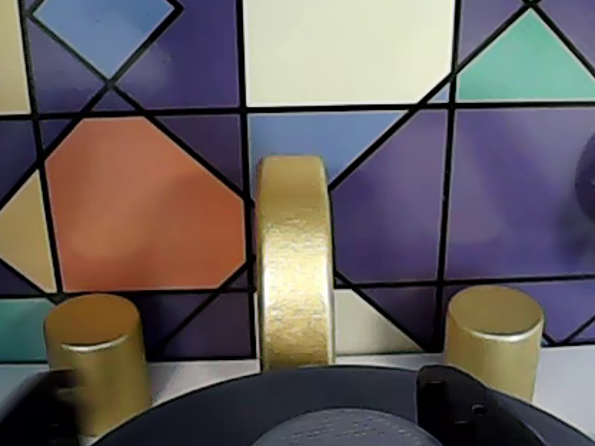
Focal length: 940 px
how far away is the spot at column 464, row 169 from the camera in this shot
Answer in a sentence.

Seen from the camera, the spot at column 464, row 169 lies at a depth of 303 mm.

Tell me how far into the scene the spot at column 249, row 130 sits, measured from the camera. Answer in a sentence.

The z-distance from the camera to the spot at column 249, row 130 is 297 mm.

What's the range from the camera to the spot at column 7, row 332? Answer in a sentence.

The spot at column 7, row 332 lies at roughly 338 mm from the camera.

